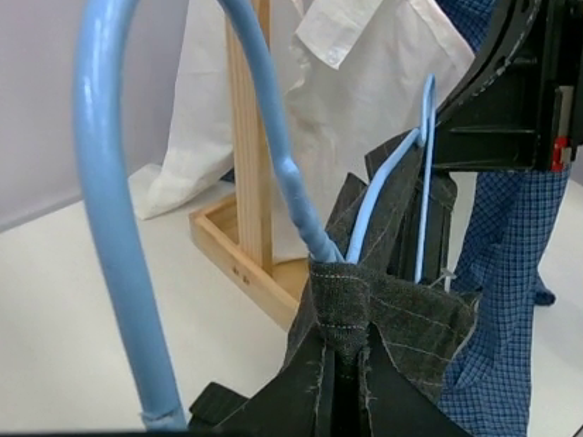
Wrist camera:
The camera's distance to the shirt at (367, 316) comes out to 13 cm.
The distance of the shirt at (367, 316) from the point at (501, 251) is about 51 cm.
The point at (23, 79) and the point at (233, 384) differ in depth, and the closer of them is the point at (233, 384).
